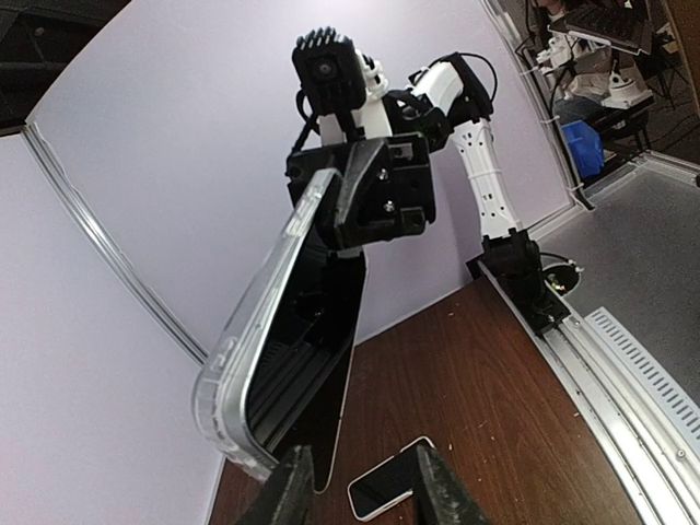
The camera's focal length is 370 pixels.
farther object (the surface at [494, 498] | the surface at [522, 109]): The surface at [522, 109].
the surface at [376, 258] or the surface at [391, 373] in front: The surface at [391, 373].
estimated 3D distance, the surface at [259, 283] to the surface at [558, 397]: 47 centimeters.
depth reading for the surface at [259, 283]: 12 centimeters.
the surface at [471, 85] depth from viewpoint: 49 centimeters.
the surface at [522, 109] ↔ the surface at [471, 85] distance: 26 centimeters.
